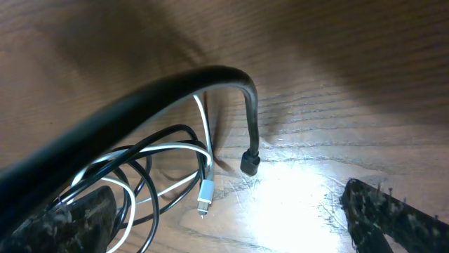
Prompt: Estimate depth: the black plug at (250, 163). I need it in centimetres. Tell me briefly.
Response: The estimated depth of the black plug at (250, 163) from the camera is 17.2 centimetres.

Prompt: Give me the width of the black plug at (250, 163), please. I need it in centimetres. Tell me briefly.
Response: From the image, the width of the black plug at (250, 163) is estimated at 1.3 centimetres.

